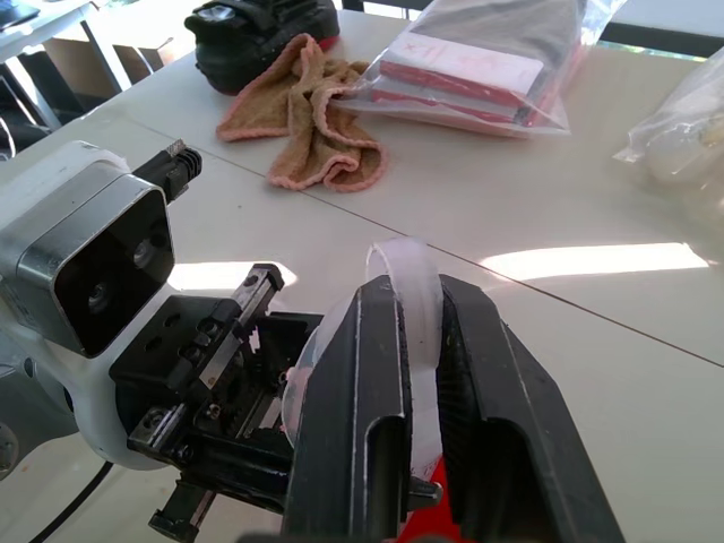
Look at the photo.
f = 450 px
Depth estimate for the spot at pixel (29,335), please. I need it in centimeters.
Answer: 12.3 centimeters
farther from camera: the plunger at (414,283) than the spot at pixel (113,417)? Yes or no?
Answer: No
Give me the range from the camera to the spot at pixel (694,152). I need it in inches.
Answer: 14.2 inches
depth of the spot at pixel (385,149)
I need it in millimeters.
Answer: 476 millimeters
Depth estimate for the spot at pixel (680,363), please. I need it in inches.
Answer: 11.4 inches
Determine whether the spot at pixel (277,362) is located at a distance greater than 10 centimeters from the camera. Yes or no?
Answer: Yes
